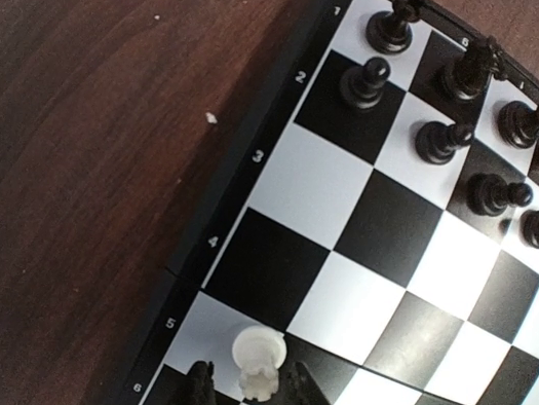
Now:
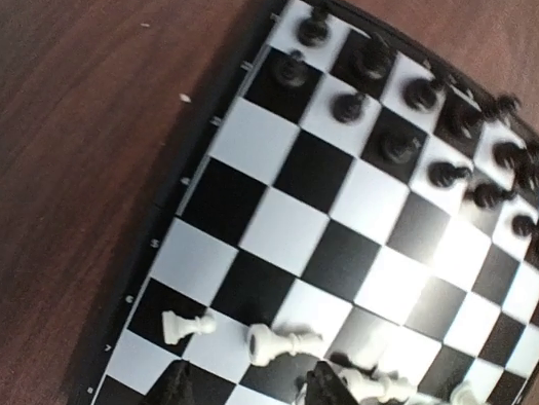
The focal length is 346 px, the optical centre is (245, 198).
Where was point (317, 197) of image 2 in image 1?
[394, 266]
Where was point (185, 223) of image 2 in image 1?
[212, 299]
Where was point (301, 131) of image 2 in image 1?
[373, 171]
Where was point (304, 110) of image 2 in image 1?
[377, 142]
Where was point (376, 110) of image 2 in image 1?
[467, 144]
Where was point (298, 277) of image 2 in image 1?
[359, 365]
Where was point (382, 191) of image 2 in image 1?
[472, 254]
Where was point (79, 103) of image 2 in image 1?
[69, 121]
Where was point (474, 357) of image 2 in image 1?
out of view
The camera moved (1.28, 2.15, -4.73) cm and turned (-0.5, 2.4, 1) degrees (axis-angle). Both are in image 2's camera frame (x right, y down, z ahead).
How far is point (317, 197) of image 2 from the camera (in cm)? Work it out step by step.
Match in image 1: (394, 266)
Lens distortion: too large to triangulate
Estimated depth ≈ 16.0 cm
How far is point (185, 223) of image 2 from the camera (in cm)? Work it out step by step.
Match in image 1: (212, 299)
Lens distortion: small
Corrected for the turn = (212, 299) rotated by (0.5, -2.4, -1) degrees = (199, 297)
Shift in y = 297 - 223 = 74 px
Pixels from centre = 297 - 198 = 99 px
Depth = (focal length · move down - pixels from centre · move ahead) / shift = (346 · 2.15 - 99 · (-4.73)) / 74 = (743.9 - (-468.27)) / 74 = 1212.17 / 74 = 16.4 cm
